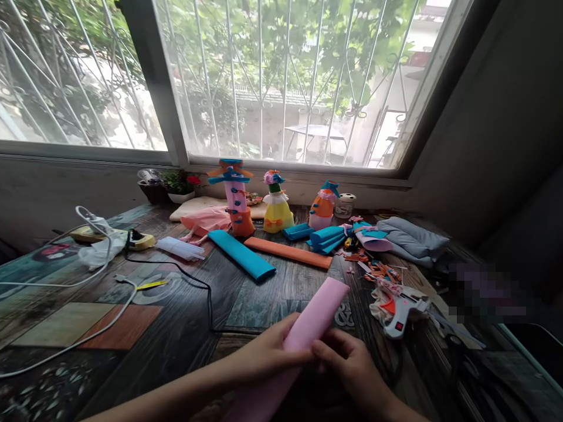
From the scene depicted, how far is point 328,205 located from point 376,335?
0.41 m

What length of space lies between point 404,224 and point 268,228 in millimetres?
441

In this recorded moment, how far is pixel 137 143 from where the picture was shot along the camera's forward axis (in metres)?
2.76

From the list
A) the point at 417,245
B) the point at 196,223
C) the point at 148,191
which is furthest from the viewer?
the point at 148,191

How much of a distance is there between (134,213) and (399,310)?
883 mm

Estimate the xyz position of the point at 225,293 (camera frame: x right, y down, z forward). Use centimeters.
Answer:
(-11.1, 22.6, 40.0)

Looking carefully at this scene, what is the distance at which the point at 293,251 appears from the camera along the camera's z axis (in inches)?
19.16

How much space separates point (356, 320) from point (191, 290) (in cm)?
33.8

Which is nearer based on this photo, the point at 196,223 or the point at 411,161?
the point at 196,223

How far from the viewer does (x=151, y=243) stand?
548mm

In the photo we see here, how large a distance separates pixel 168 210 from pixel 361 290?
2.509 ft

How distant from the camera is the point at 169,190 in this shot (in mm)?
779

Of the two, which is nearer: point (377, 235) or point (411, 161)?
point (377, 235)

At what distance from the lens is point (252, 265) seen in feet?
1.44

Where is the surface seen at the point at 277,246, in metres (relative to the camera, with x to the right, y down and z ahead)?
(-0.009, 0.130, 0.509)

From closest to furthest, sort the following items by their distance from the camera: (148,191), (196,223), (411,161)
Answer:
(196,223) → (411,161) → (148,191)

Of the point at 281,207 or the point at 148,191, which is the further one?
the point at 148,191

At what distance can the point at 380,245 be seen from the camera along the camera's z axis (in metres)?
0.48

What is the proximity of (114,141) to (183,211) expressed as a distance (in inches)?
101.64

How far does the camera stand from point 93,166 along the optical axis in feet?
2.71

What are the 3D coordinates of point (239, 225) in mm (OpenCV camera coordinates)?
(-123, 58, 577)

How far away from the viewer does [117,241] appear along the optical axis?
0.53 meters

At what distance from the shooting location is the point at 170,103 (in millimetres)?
654
